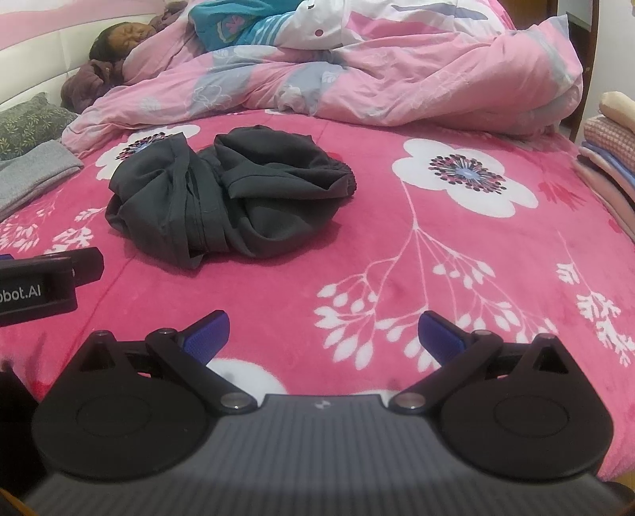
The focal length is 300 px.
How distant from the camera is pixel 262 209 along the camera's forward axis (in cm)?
24.0

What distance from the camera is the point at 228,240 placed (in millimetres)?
238

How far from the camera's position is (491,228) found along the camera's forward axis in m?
0.314

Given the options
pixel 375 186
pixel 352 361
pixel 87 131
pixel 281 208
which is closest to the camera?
pixel 352 361

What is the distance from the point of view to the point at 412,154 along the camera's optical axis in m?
0.474

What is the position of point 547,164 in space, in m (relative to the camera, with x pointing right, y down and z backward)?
(0.507, -0.187, -0.510)

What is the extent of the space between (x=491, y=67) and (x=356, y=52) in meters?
0.338

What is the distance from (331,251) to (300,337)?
9.3cm

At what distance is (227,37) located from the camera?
671 mm

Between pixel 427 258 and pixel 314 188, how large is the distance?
0.405 ft

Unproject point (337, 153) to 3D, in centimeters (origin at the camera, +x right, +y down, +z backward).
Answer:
(2.4, -15.1, -46.4)

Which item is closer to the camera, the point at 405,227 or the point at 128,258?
the point at 128,258

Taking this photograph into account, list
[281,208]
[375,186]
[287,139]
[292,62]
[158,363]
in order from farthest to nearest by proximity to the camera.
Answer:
[292,62] > [375,186] > [287,139] > [281,208] > [158,363]

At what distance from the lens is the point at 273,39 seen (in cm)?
65.4

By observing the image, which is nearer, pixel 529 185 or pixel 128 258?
pixel 128 258

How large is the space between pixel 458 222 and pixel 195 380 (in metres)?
0.328

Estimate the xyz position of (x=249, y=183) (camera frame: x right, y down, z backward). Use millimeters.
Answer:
(-61, -52, -238)

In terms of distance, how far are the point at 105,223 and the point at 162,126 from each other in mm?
392

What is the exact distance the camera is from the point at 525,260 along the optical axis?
26.8 centimetres

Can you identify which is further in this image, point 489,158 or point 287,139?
point 489,158

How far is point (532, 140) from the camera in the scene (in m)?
0.601

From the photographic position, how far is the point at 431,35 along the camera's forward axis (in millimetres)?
520

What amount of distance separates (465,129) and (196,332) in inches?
26.12
